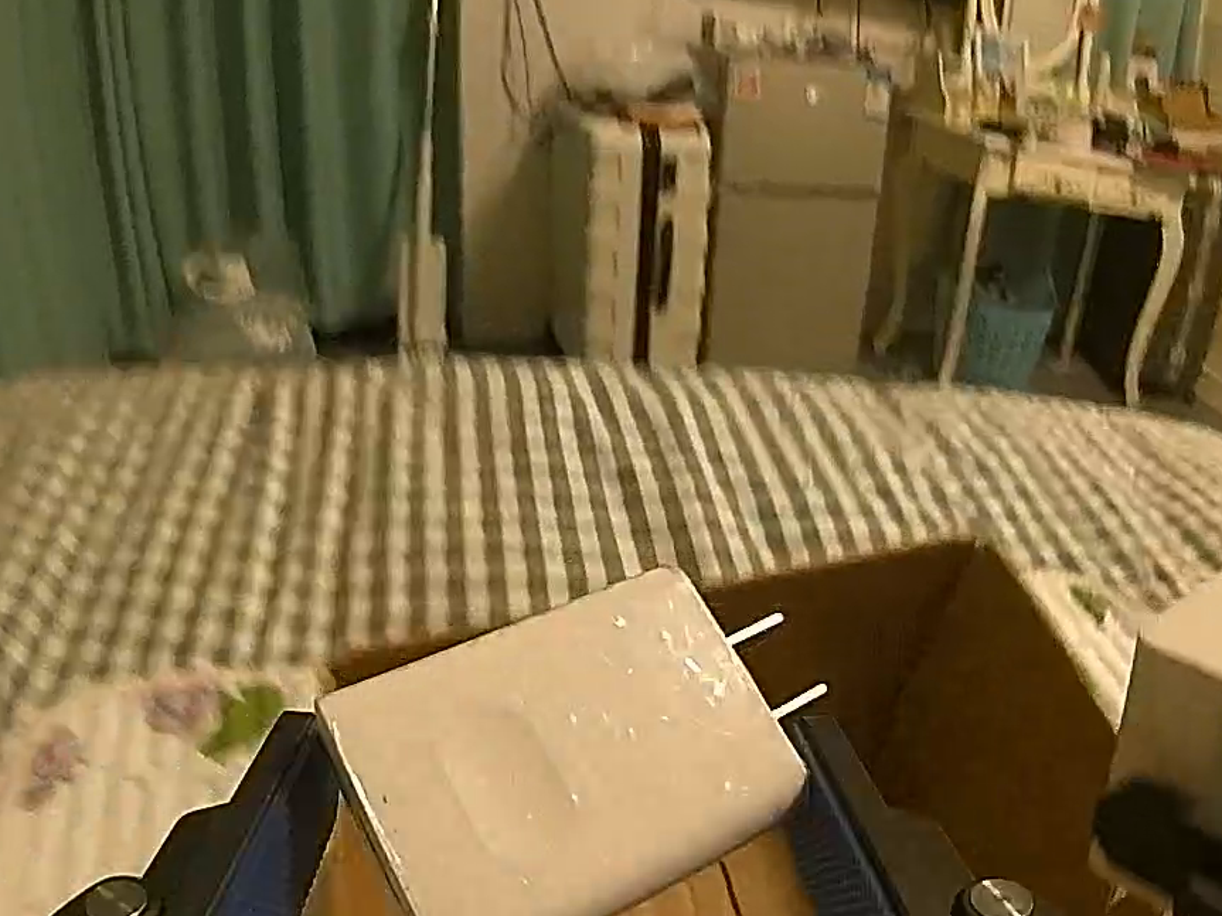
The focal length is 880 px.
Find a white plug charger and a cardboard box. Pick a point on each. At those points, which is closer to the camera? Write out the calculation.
White plug charger: pixel (577, 786), depth ≈ 9.4 cm
Cardboard box: pixel (885, 659), depth ≈ 30.3 cm
Depths: 9.4 < 30.3
Answer: white plug charger
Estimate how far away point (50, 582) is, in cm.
37.8
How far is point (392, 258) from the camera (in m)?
2.171
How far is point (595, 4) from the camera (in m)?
1.833
